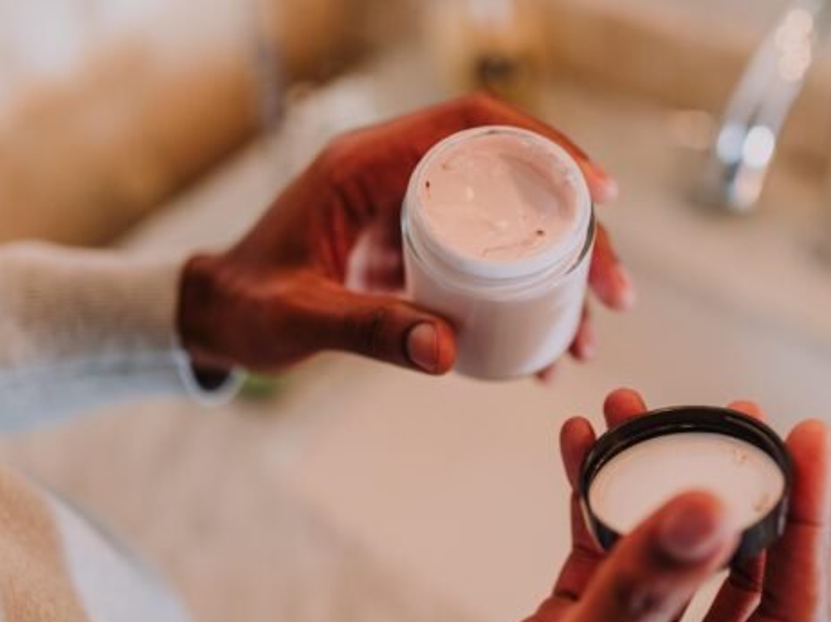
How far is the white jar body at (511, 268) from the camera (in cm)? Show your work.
Edge pixels: (498, 126), (498, 381)
Physical size: about 10.6 cm
Size in pixels = 381 - 126 = 255 px
Focal length: about 1080 px
Distance = focal length * physical size / size in pixels = 1080 * 10.6 / 255 = 44.9 cm
